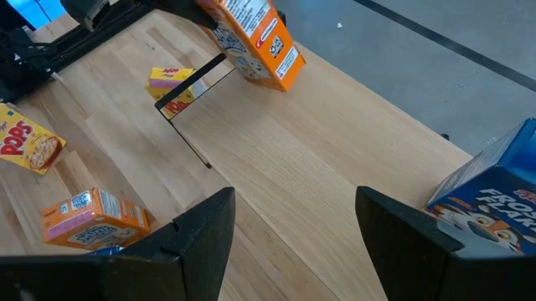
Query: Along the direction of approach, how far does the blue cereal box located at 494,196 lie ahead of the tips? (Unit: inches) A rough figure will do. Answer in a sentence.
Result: Along the tool axis, the blue cereal box located at 494,196 sits beyond the tool tip by 2 in.
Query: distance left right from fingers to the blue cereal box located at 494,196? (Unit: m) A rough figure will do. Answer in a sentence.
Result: Relative to the jaws, the side-to-side position of the blue cereal box located at 494,196 is 0.13 m right.
